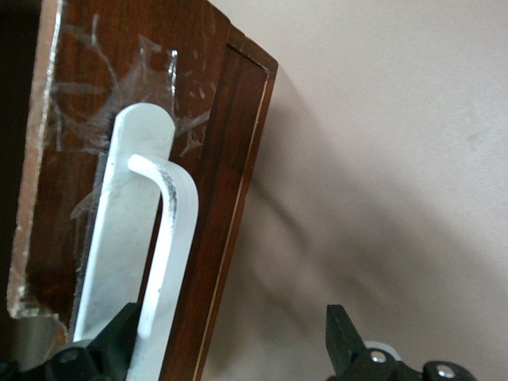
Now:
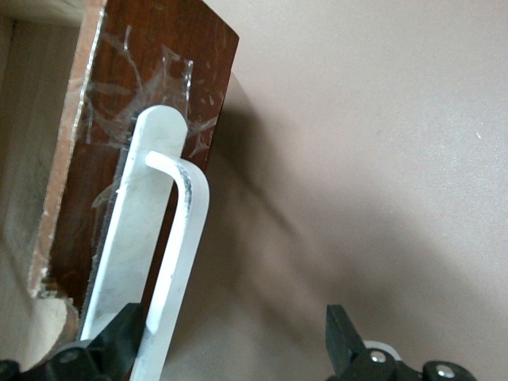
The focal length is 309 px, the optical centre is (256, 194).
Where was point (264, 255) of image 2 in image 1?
[325, 277]
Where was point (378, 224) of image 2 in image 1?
[469, 248]
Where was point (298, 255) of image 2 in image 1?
[366, 278]
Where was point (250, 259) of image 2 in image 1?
[308, 280]
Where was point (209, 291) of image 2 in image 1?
[260, 312]
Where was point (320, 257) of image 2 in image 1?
[394, 282]
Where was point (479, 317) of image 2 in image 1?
out of view
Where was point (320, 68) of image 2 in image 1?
[393, 62]
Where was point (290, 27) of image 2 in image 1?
[355, 12]
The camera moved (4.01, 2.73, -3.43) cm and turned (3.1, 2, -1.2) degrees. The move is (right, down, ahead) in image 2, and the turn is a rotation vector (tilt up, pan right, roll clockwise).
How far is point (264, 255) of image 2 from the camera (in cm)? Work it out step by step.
Match in image 1: (325, 277)
Lens distortion: small
Corrected for the turn = (325, 277) rotated by (-3.1, -2, 1.2) degrees = (313, 296)
Parallax in x = 313 − 264 = 49 px
Pixels from centre = 313 − 256 = 57 px
Depth = (focal length × move right − pixels from centre × move ahead) / parallax = (309 × 4.01 − 57 × (-3.43)) / 49 = (1239.09 − (-195.51)) / 49 = 1434.6 / 49 = 29.3 cm
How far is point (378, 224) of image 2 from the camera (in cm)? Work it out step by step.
Match in image 1: (469, 248)
Lens distortion: small
Corrected for the turn = (469, 248) rotated by (-3.1, -2, 1.2) degrees = (454, 268)
Parallax in x = 454 − 378 = 76 px
Pixels from centre = 454 − 256 = 198 px
Depth = (focal length × move right − pixels from centre × move ahead) / parallax = (309 × 4.01 − 198 × (-3.43)) / 76 = (1239.09 − (-679.14)) / 76 = 1918.23 / 76 = 25.2 cm
